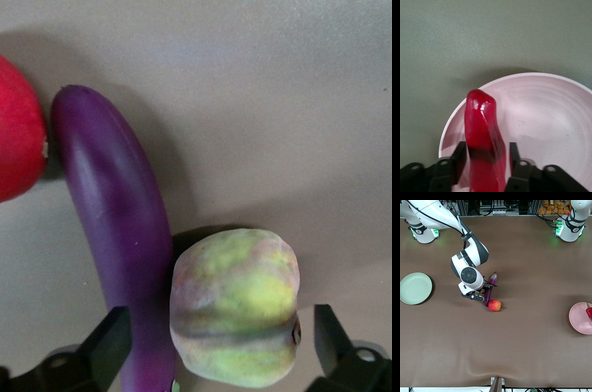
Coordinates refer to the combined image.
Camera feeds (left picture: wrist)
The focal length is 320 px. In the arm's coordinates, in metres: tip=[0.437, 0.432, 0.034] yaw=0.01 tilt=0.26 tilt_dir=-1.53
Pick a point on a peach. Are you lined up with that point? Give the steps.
Peach: at (235, 306)
Where the gripper would land: (222, 312)
Gap right in the image ≈ 0.007 m
Gap up in the image ≈ 0.020 m
Image right, in the arm's axes = (cos(yaw), sin(yaw)) = (cos(0.01), sin(0.01)) = (1.000, 0.010)
Image up, in the arm's axes = (-sin(yaw), cos(yaw)) = (-0.010, 1.000)
Move = gap right × image right + gap up × image up = 0.007 × (1.000, 0.010) + 0.020 × (-0.010, 1.000) = (0.007, 0.020) m
Goal = tip + move = (0.437, 0.432) + (0.007, 0.020) = (0.444, 0.452) m
Length of the move = √(0.007² + 0.020²) = 0.021 m
Lined up (within 0.02 m)? 0.021 ≥ 0.02, so no
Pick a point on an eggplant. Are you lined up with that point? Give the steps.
Eggplant: at (115, 230)
Where the gripper would land: (222, 312)
Gap right in the image ≈ -0.049 m
Gap up in the image ≈ 0.047 m
Image right, in the arm's axes = (cos(yaw), sin(yaw)) = (cos(0.01), sin(0.01)) = (1.000, 0.010)
Image up, in the arm's axes = (-sin(yaw), cos(yaw)) = (-0.010, 1.000)
Move = gap right × image right + gap up × image up = -0.049 × (1.000, 0.010) + 0.047 × (-0.010, 1.000) = (-0.049, 0.047) m
Goal = tip + move = (0.437, 0.432) + (-0.049, 0.047) = (0.388, 0.479) m
Length of the move = √((-0.049)² + 0.047²) = 0.068 m
Lined up (within 0.02 m)? 0.068 ≥ 0.02, so no
